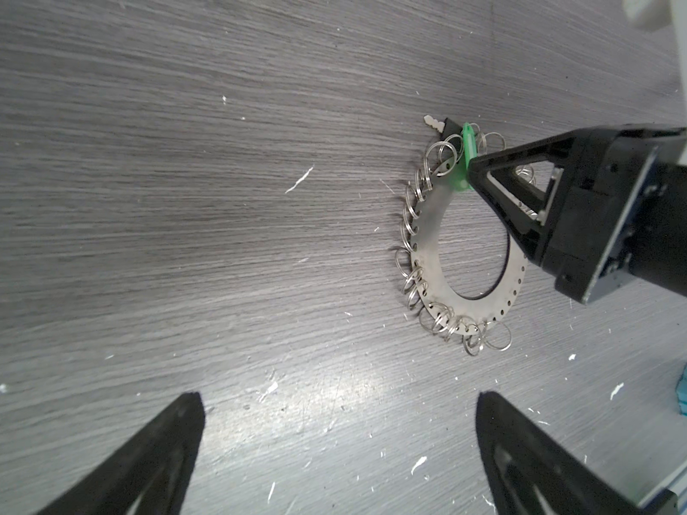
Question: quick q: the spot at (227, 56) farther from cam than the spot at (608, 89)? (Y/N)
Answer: N

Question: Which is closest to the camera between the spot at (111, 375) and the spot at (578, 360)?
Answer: That's the spot at (111, 375).

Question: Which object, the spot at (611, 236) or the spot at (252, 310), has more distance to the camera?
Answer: The spot at (252, 310) is more distant.

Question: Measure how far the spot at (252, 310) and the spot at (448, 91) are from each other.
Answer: Just about 21.0 centimetres.

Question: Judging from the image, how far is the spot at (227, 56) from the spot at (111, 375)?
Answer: 16.2 centimetres or so.

